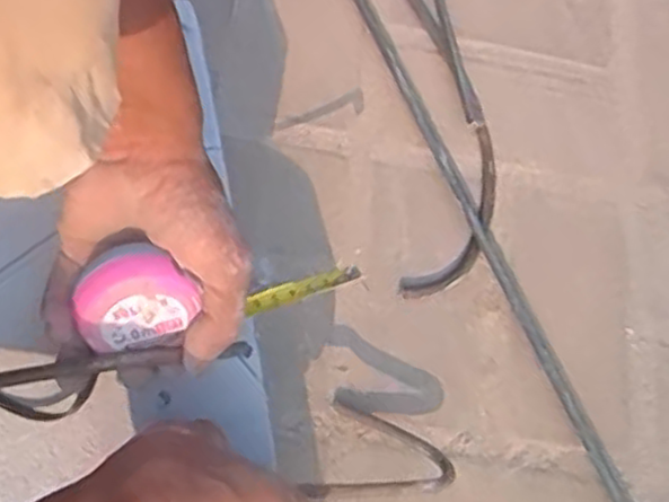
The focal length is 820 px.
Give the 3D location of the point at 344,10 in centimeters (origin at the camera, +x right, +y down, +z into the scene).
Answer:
(0.7, -19.3, 66.8)

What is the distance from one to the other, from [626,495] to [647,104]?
1.040 feet

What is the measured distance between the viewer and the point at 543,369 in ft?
1.912

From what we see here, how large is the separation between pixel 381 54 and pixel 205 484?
41.0 cm

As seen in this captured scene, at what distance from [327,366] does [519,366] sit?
0.440 ft

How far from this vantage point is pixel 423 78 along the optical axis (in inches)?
25.76

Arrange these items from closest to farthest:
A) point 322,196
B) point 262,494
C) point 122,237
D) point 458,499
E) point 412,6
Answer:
point 262,494 → point 122,237 → point 458,499 → point 322,196 → point 412,6

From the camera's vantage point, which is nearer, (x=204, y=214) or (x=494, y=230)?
(x=204, y=214)

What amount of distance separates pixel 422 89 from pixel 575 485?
310 millimetres

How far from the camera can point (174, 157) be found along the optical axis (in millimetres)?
390

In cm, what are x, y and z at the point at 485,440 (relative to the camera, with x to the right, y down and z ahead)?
(10.2, 12.8, 56.4)

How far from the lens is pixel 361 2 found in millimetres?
666

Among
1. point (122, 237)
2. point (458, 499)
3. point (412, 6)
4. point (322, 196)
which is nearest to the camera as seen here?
point (122, 237)

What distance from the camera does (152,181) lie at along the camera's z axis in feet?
1.271

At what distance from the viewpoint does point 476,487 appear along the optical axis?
54.9 cm

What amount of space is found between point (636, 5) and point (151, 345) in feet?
1.758

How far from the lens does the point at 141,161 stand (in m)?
0.388

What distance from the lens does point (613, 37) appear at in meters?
0.712

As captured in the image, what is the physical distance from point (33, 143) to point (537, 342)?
42.3cm

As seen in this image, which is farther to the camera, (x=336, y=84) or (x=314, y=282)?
(x=336, y=84)

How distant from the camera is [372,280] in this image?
59.2 centimetres

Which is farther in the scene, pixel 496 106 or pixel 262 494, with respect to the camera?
pixel 496 106

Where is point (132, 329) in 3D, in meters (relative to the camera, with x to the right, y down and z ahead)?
(-0.102, 0.040, 0.406)
